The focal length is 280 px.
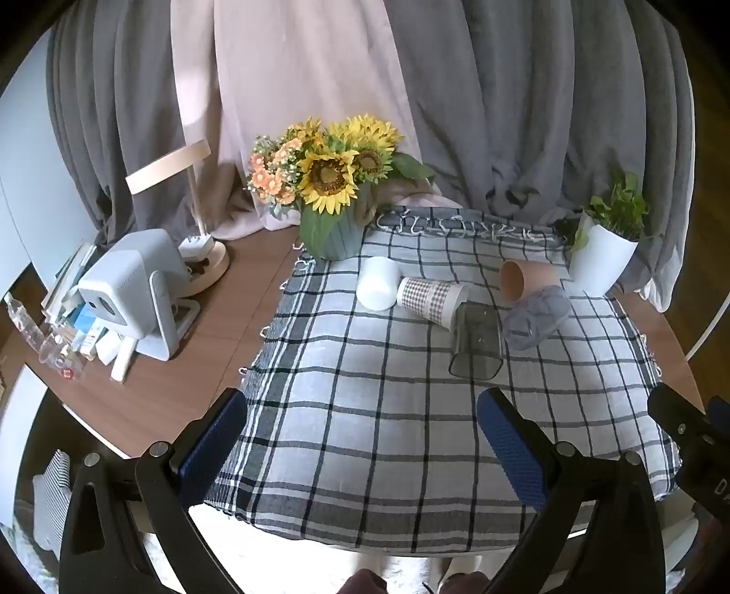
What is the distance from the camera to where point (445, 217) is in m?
0.58

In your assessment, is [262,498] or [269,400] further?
[269,400]

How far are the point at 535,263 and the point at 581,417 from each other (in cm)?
26.2

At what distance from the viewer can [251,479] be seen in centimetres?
26.0

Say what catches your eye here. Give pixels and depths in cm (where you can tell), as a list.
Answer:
- checked cloth [365,411]: 32.3 cm
- bluish clear cup [539,315]
- white cup [378,283]: 40.8 cm
- wooden table [183,389]: 35.4 cm
- smoky clear square cup [477,341]
- sunflower vase [336,229]

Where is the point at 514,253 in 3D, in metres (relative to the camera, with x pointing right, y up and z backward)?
(0.335, 0.124, -0.541)

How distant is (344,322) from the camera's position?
0.42m

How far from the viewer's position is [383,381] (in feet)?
1.16

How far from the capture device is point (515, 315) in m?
0.35

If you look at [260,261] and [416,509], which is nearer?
[416,509]

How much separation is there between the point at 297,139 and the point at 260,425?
399 mm

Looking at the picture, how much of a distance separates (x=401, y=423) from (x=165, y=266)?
1.332ft

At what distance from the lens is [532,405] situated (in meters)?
0.30

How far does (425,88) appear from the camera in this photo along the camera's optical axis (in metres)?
0.41

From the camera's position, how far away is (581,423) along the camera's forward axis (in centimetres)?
26.9

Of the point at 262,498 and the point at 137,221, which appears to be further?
the point at 137,221

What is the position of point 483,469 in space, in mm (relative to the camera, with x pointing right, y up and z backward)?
(136, -178, -257)

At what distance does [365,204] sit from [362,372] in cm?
29.0
